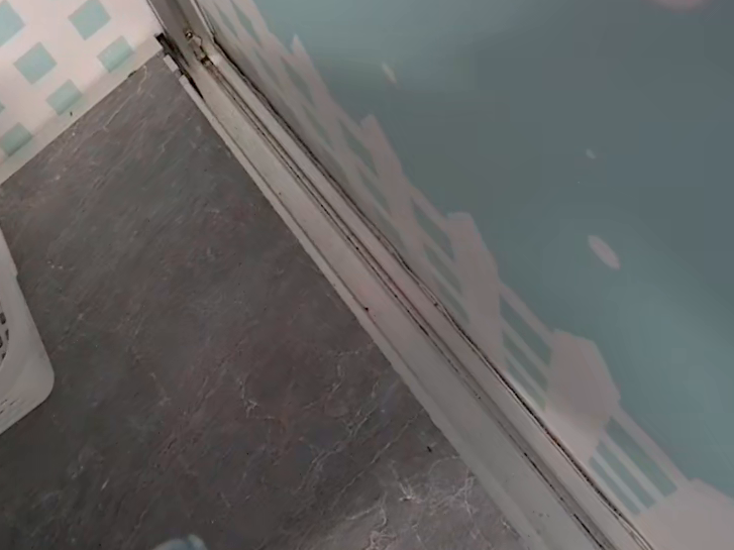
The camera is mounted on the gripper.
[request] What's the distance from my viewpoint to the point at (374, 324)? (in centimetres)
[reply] roughly 46.3cm
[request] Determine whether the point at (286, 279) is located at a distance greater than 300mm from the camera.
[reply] yes
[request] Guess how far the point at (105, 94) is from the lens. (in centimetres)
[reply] roughly 58.2cm
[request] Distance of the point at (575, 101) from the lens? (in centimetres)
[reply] roughly 16.7cm
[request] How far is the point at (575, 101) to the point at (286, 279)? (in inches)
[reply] roughly 12.7in
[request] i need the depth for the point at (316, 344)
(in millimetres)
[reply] roughly 451mm
